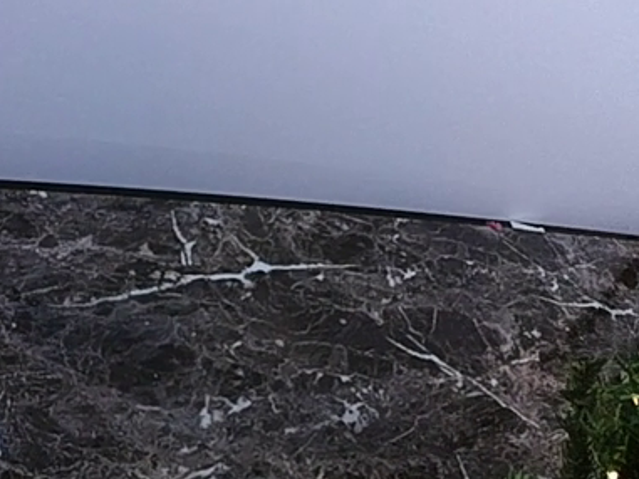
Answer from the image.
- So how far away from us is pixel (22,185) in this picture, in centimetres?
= 49.6
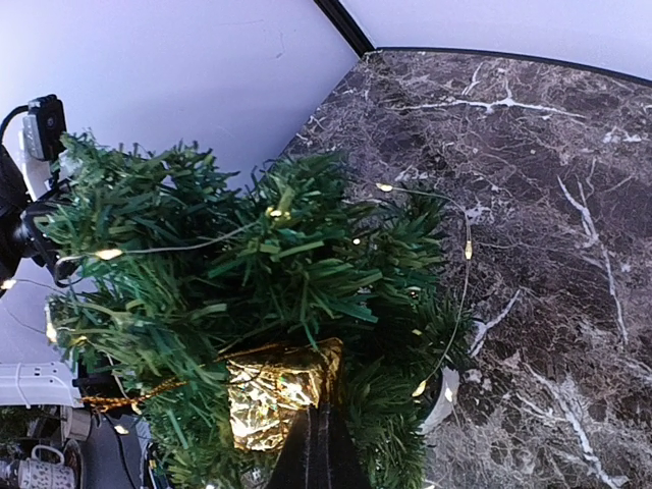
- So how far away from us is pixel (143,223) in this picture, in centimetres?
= 10.2
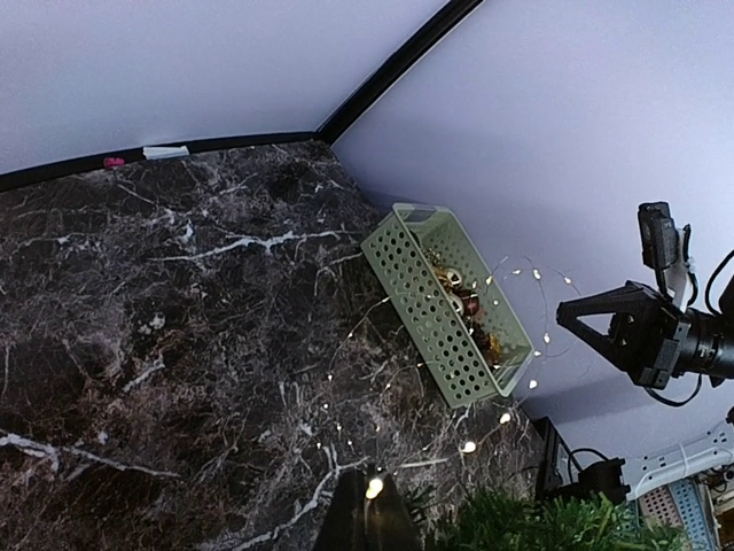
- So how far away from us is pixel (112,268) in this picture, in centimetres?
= 29.1
